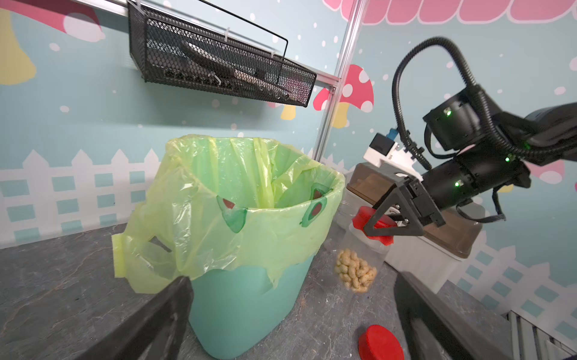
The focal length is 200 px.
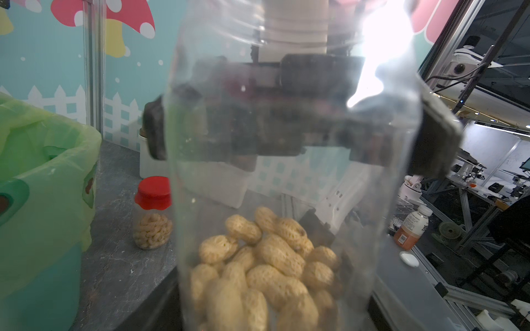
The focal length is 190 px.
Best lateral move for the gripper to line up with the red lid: left.
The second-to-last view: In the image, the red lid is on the right.
